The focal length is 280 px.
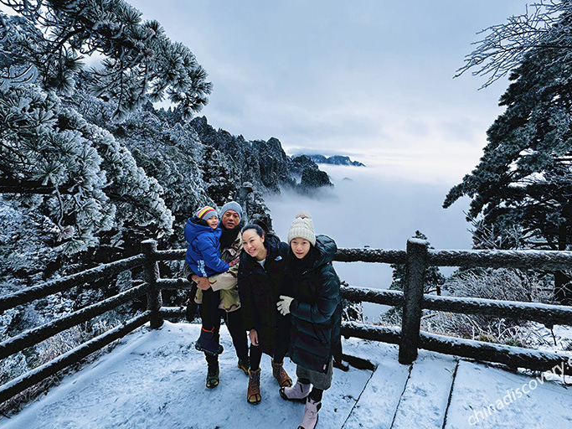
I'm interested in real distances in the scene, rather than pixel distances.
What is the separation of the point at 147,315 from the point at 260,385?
220cm

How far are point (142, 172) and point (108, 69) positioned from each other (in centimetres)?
137

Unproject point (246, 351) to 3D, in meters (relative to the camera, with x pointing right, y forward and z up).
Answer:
(-0.42, 2.93, -1.45)

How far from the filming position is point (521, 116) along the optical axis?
11.4m

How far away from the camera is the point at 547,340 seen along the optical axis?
4.22 m

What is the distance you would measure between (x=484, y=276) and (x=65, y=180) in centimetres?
920

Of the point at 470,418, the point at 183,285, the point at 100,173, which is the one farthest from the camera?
the point at 183,285

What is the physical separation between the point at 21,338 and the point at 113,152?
2.23m

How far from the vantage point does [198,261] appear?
2.73 m

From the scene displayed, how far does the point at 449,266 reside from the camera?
2.93 metres

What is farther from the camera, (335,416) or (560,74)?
(560,74)

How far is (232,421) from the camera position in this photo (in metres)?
2.42

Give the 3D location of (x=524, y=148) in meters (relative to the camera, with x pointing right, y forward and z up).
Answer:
(9.23, 11.03, 2.55)

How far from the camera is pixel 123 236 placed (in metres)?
11.7

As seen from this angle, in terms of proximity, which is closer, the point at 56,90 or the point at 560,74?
the point at 56,90

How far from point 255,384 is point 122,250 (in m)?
11.4

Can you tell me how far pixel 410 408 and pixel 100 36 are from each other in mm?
4036

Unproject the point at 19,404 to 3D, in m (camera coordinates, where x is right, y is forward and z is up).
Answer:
(-2.69, 2.71, -1.91)

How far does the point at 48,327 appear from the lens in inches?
114

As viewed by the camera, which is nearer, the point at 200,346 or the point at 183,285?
the point at 200,346

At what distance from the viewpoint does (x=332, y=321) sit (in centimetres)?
227

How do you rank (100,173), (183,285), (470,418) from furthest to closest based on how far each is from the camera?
(183,285) > (100,173) > (470,418)

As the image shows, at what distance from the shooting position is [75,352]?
3208 millimetres
